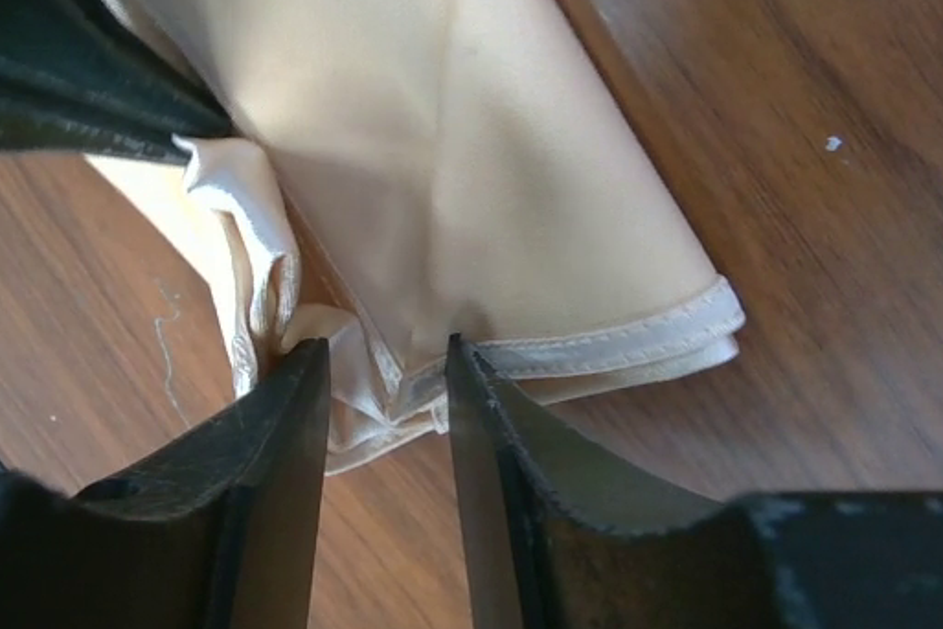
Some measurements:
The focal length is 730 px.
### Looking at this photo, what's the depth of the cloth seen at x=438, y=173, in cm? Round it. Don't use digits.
Thirteen centimetres.

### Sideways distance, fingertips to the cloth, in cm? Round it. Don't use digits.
Right: one centimetre.

